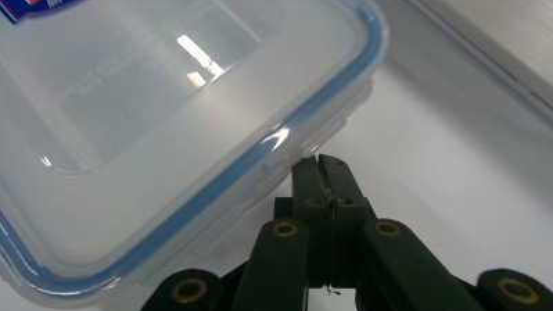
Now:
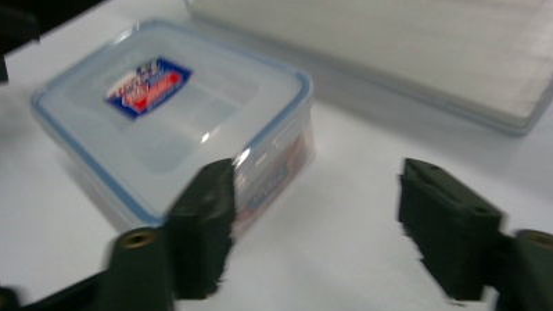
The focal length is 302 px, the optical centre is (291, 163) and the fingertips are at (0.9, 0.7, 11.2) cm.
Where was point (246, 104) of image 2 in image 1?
[271, 40]
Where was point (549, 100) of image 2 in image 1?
out of view
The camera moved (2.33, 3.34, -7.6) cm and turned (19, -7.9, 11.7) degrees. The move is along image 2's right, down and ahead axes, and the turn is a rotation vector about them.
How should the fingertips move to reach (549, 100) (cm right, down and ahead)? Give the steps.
In image 1: out of view, so can't triangulate
Depth by eye ≈ 21.1 cm
Right of the camera ≈ 18.2 cm
Down from the camera ≈ -4.4 cm
From the fingertips = (right, down, depth) − fingertips = (18.2, -4.4, 21.1) − (0.9, 0.7, 11.2) = (17.3, -5.1, 9.9) cm
Would the fingertips close on that exact spot? no
